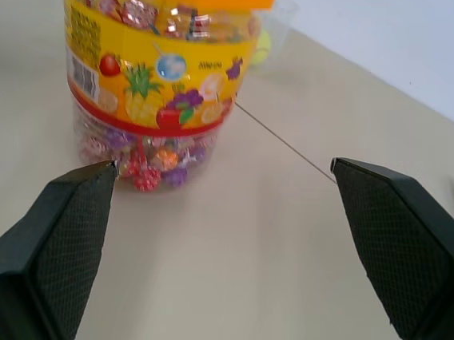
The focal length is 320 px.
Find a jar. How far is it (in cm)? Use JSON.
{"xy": [163, 29], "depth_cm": 14.5}
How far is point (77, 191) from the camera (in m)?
0.072
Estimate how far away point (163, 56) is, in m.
0.152
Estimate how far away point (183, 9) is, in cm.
14.0
